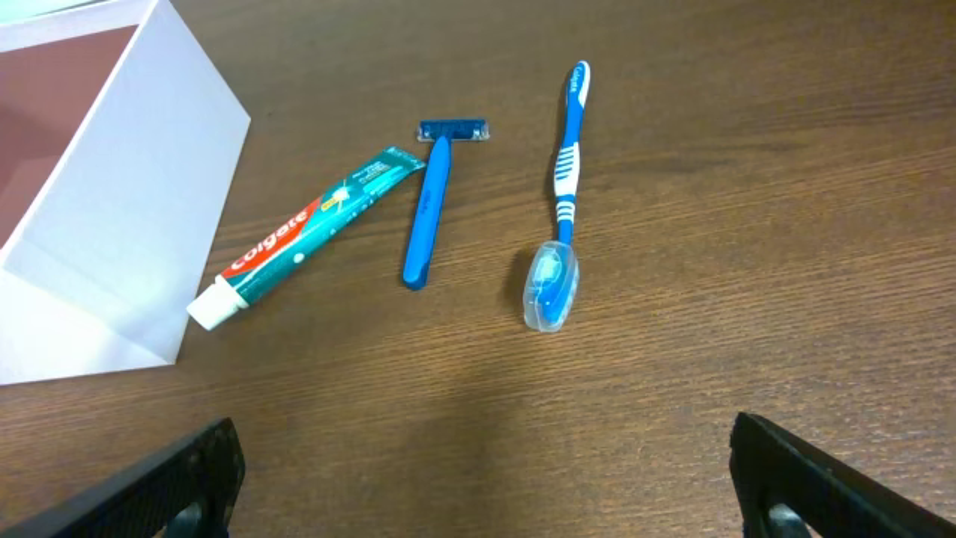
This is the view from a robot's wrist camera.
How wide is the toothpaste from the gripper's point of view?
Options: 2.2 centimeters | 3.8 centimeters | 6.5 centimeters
2.2 centimeters
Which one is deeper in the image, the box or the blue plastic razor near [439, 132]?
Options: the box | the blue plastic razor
the blue plastic razor
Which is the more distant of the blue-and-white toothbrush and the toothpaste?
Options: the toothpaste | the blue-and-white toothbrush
the toothpaste
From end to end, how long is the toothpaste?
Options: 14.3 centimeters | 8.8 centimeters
14.3 centimeters
